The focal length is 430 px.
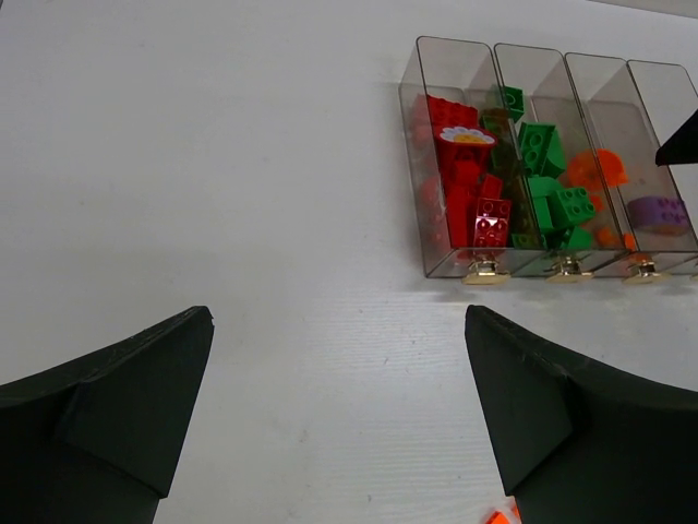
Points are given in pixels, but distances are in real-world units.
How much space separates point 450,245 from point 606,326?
0.626ft

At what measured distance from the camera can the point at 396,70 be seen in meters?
0.46

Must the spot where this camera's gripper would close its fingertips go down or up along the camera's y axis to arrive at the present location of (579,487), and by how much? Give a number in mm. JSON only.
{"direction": "down", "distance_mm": 23}

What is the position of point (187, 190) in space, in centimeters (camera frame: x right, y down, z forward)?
(-14.2, -6.6, 36.5)

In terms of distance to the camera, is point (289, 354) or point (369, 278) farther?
point (369, 278)

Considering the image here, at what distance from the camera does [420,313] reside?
36.6 centimetres

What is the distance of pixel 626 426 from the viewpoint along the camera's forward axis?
62 millimetres

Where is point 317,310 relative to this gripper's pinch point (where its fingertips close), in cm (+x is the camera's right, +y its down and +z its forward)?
(-2.2, 1.8, 20.0)

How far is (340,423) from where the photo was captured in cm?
32.1

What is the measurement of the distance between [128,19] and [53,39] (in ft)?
0.23

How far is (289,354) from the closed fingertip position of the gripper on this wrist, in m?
0.20

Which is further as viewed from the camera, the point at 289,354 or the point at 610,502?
the point at 289,354

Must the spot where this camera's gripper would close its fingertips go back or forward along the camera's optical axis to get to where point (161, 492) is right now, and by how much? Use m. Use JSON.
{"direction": "back", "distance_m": 0.036}

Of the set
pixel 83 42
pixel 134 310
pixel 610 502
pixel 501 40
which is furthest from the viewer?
pixel 501 40

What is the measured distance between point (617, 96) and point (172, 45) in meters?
0.50

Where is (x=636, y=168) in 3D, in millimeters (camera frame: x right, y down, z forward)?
(323, -113, 480)

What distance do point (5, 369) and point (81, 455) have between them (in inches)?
11.16

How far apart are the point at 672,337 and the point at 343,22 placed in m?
0.47

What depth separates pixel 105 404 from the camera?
8.8 cm

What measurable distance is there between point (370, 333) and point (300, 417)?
0.281 feet

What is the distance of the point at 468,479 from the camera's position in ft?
1.06

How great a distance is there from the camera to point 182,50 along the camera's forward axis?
416mm

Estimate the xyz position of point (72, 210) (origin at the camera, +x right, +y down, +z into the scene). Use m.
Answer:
(-0.225, -0.046, 0.339)

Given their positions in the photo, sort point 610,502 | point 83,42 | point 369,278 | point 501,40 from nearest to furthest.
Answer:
point 610,502 < point 369,278 < point 83,42 < point 501,40

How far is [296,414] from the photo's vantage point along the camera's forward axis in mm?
317

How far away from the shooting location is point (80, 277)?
32.2 cm

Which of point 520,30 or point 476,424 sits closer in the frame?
point 476,424
